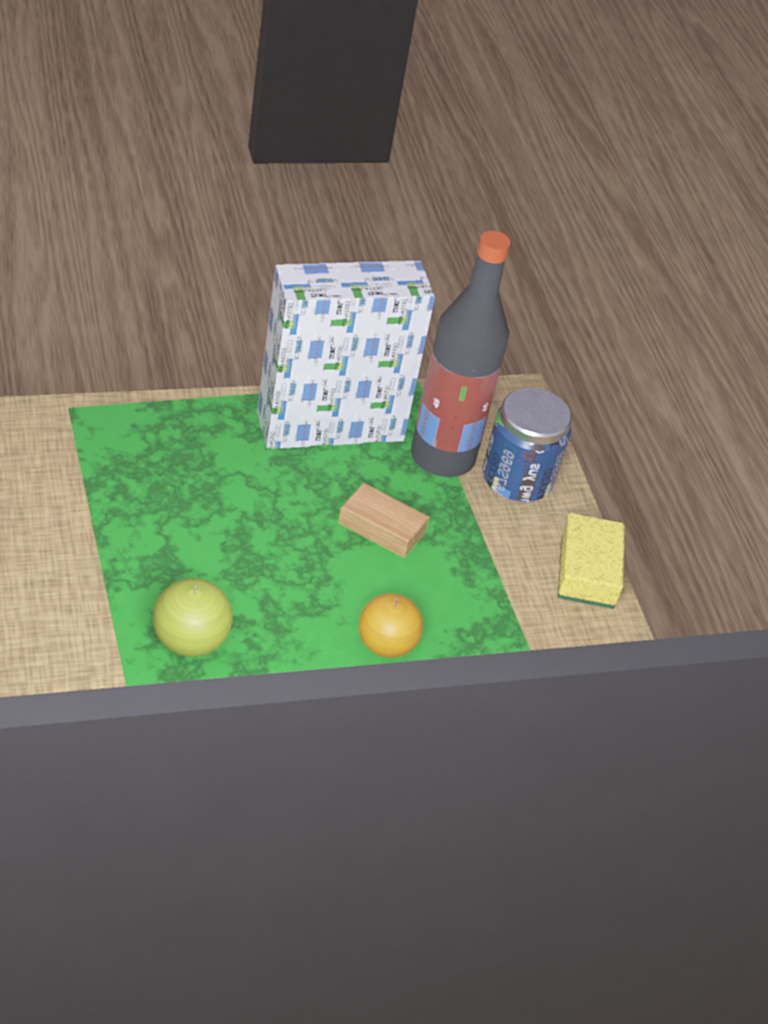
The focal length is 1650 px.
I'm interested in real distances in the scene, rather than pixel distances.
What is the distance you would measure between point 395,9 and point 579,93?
28.23 inches

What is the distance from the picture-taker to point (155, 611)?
159.1 cm

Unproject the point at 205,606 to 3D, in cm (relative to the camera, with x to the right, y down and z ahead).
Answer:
(-17.0, 9.0, 157.6)

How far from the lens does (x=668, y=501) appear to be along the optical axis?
2.894 meters

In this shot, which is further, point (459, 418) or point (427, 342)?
point (427, 342)

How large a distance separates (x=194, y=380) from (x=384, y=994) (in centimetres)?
187.6

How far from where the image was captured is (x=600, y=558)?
1.746 meters

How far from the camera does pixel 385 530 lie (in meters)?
1.740

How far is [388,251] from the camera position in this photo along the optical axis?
10.734 ft

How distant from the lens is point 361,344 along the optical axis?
175.2 cm

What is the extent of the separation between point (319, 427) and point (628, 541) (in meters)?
1.105

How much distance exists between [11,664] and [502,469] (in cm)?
57.1

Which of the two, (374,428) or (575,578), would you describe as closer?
(575,578)

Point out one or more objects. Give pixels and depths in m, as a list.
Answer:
- bottle (464, 368): 1.732 m
- sponge (591, 561): 1.741 m

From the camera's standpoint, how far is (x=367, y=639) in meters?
1.627

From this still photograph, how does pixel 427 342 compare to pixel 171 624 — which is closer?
pixel 171 624

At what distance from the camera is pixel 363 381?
5.882 feet

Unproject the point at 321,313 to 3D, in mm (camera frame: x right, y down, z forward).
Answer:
(-65, -205, 1707)
